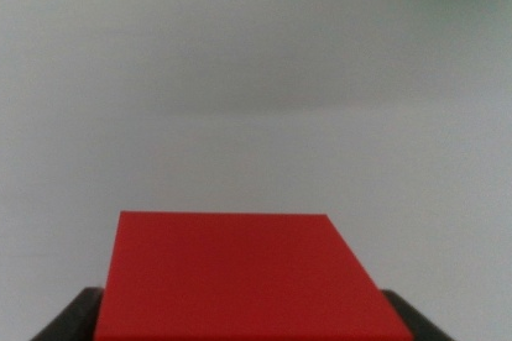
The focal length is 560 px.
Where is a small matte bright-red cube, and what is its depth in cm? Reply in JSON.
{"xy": [249, 319], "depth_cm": 9.2}
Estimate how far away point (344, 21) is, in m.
0.194
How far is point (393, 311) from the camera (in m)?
0.104
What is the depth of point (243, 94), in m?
0.196
